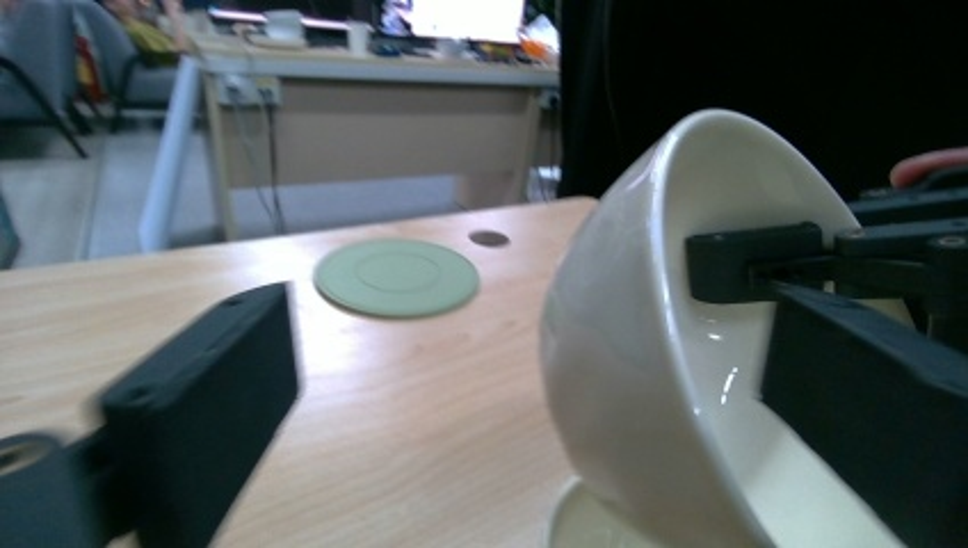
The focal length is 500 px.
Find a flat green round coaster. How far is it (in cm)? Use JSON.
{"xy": [396, 277], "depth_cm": 48.5}
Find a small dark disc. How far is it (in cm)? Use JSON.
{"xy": [489, 238], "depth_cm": 60.4}
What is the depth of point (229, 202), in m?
1.570
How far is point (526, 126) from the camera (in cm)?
198.3
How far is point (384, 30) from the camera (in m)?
1.778
